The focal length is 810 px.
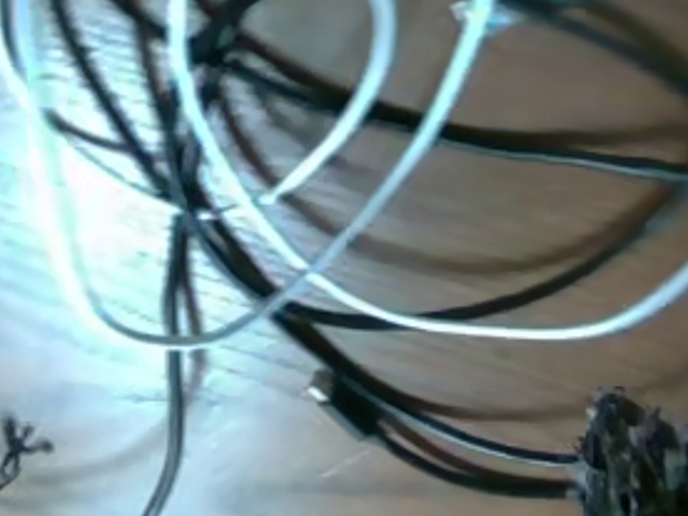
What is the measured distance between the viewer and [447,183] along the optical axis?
23.6 centimetres

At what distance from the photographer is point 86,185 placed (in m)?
0.236

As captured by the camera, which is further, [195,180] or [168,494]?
[168,494]

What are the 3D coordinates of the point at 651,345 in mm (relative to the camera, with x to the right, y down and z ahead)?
(95, 27, 267)

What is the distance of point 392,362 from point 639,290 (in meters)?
0.079

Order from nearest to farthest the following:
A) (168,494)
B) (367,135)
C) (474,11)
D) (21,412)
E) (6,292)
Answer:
(474,11) → (367,135) → (6,292) → (21,412) → (168,494)

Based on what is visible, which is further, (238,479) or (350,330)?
(238,479)

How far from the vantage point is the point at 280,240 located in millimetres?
243

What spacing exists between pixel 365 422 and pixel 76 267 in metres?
0.110

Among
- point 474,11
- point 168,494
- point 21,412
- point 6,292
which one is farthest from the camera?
point 168,494

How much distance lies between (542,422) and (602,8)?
0.458 feet

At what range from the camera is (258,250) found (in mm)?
248

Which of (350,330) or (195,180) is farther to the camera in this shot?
(350,330)

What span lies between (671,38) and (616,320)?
89mm

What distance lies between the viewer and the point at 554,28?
213 millimetres

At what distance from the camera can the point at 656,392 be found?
0.908 feet

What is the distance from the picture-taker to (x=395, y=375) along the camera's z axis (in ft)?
0.896

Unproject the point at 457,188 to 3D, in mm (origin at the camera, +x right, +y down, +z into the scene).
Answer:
(32, -21, 237)

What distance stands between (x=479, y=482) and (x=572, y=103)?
14.3cm

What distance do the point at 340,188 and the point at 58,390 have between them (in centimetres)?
12.5

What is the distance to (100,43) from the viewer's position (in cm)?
21.3

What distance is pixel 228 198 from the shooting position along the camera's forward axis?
23.8 cm

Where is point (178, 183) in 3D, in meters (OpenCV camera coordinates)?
(-0.049, -0.022, 0.233)
